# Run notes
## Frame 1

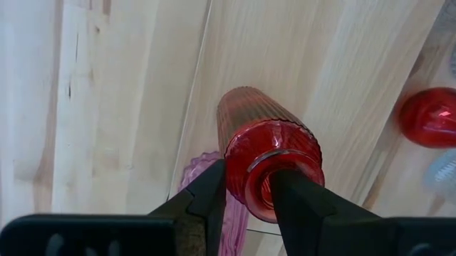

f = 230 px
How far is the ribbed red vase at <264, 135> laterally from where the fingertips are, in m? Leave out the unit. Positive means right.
0.005

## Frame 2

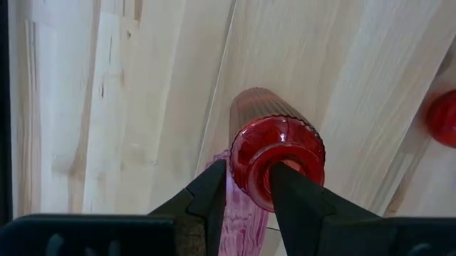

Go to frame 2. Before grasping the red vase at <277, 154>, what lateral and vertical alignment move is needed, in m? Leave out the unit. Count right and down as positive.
(0.011, -0.011)

